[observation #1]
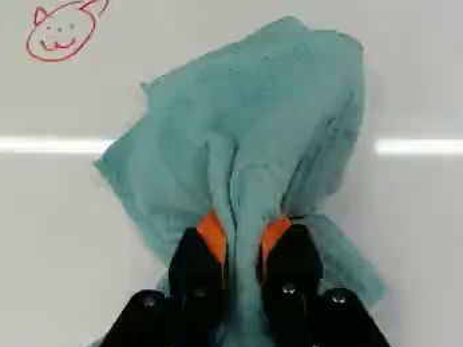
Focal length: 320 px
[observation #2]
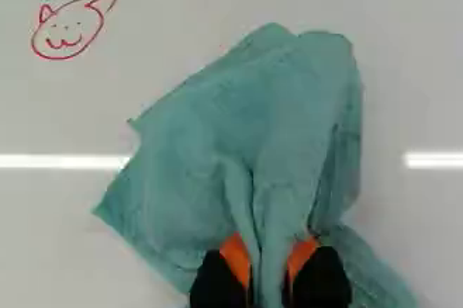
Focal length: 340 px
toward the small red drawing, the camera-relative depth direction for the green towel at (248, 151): farther
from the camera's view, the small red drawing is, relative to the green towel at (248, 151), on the left.
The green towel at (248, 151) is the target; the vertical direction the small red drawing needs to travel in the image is down.
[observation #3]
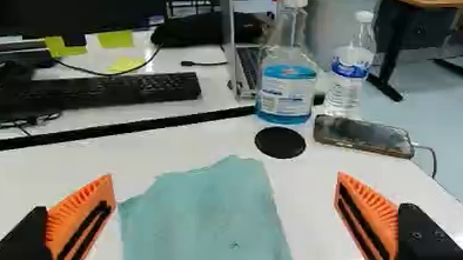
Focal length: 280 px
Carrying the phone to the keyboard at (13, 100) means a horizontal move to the left in the frame.
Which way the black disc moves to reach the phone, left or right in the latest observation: right.
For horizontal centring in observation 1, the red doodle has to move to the right.
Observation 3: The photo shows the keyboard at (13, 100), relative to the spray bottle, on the left.
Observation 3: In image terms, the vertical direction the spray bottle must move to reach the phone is down.
